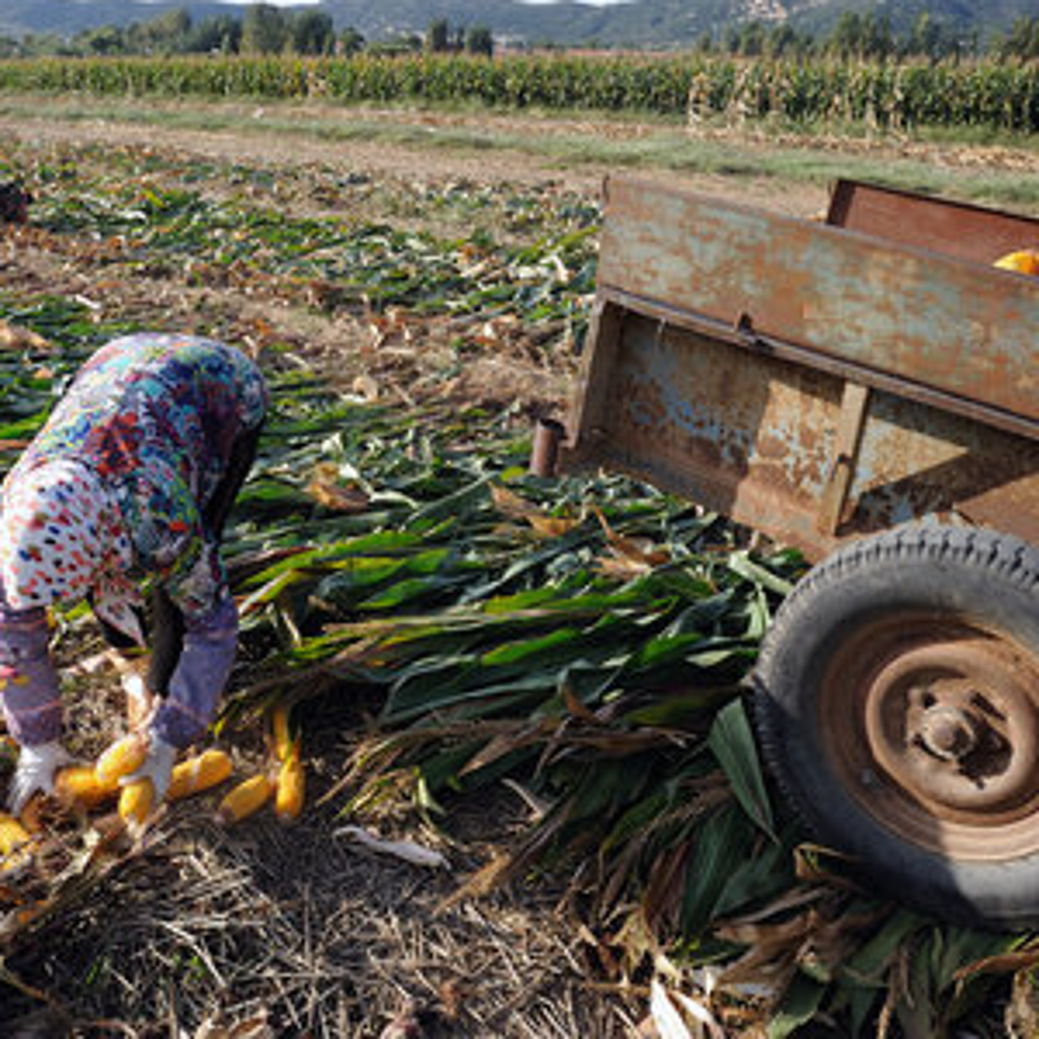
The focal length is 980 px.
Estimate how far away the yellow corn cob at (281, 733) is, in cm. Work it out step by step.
Opposite edges: (276, 706), (287, 760)
Real span: about 15.6 cm
Span in the image = sqrt((287 - 276)^2 + (760 - 706)^2) = 55 px
Distance from the camera = focal length * real span / span in the image = 980 * 15.6 / 55 = 278.0 cm
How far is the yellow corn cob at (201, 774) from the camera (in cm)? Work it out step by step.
Opposite edges: (168, 789), (234, 763)
Real span: about 18.4 cm
Span in the image = sqrt((234 - 168)^2 + (789 - 763)^2) = 71 px
Distance from the camera = focal length * real span / span in the image = 980 * 18.4 / 71 = 254.0 cm
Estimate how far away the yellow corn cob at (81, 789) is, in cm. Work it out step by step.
Opposite edges: (54, 787), (117, 787)
Real span: about 15.6 cm
Span in the image = 117 - 54 = 63 px
Distance from the camera = focal length * real span / span in the image = 980 * 15.6 / 63 = 242.7 cm
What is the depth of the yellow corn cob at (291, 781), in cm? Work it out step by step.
Opposite edges: (292, 752), (289, 819)
Real span: about 17.8 cm
Span in the image = sqrt((292 - 289)^2 + (819 - 752)^2) = 67 px
Distance from the camera = focal length * real span / span in the image = 980 * 17.8 / 67 = 260.4 cm
